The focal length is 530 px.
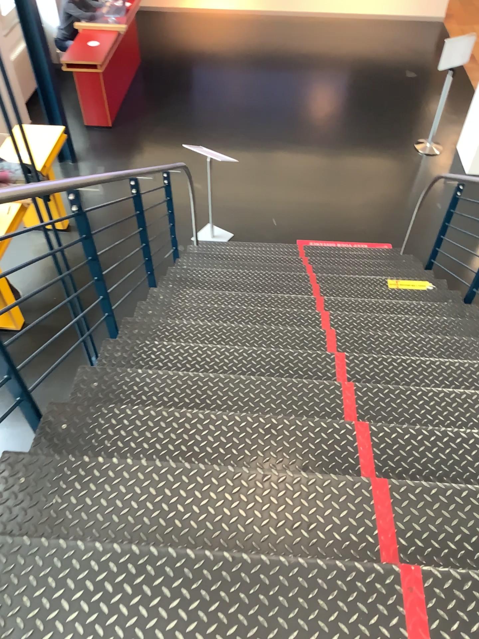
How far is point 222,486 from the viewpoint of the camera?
5.09 ft

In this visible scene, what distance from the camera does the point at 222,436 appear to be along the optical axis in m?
1.83

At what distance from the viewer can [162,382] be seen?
7.31 feet

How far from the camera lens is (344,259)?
4781 millimetres

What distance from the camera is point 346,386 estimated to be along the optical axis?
2092 millimetres

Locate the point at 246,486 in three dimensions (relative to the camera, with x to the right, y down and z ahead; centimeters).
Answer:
(2, 51, 155)

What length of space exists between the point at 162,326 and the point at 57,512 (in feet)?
5.03

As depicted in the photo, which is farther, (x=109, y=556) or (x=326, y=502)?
(x=326, y=502)

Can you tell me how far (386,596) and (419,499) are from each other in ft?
1.31

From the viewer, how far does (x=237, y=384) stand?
2.22 metres

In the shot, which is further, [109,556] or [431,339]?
[431,339]

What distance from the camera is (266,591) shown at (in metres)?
1.19

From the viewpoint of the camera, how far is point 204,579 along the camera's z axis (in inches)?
47.3

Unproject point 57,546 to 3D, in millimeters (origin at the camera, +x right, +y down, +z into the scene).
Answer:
(-437, 564, 1275)

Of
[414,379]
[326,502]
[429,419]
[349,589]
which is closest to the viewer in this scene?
[349,589]

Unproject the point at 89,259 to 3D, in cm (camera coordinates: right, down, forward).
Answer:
(-69, -25, 245)

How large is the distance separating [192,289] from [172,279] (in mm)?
340

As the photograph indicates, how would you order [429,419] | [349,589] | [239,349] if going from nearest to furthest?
[349,589], [429,419], [239,349]

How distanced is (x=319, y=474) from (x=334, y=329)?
1.43 metres

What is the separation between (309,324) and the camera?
9.84 ft

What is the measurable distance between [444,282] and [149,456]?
3.04m

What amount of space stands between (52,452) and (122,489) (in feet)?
0.98
